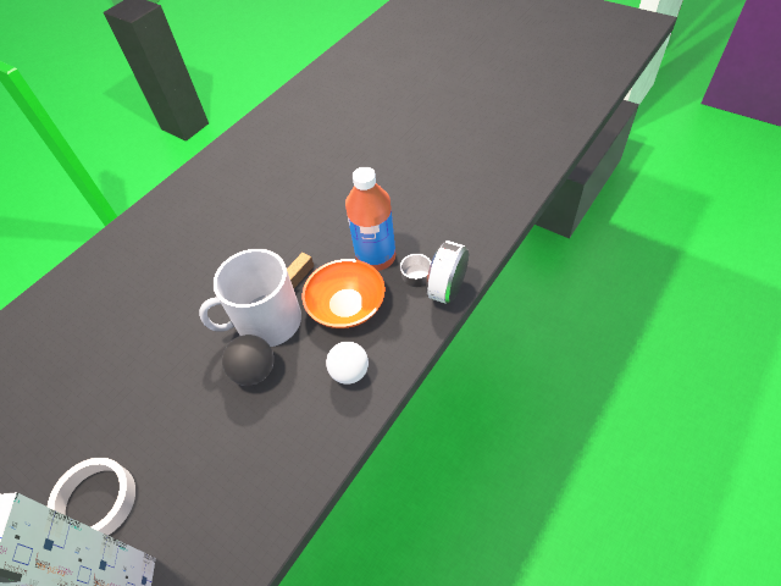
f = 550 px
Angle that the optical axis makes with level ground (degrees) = 54°
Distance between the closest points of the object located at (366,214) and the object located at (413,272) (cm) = 2 centimetres
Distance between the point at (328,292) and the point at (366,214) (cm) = 14 centimetres
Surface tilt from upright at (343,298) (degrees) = 90°
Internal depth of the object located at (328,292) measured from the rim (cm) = 3 centimetres
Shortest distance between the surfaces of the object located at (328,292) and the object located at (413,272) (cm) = 3 centimetres
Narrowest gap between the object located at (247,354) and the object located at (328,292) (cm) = 7 centimetres
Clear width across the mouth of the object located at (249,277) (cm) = 9 centimetres
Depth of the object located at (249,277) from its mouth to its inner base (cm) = 10 centimetres
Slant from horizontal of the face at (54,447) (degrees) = 0°
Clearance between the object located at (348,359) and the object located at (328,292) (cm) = 3 centimetres
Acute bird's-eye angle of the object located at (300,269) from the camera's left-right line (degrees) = 57°
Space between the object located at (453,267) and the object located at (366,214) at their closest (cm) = 8 centimetres
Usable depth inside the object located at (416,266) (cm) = 2 centimetres
